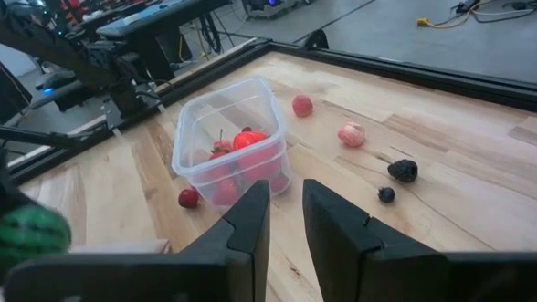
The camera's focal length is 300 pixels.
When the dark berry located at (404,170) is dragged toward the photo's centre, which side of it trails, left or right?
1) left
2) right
2)
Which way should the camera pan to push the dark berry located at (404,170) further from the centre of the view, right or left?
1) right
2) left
2)
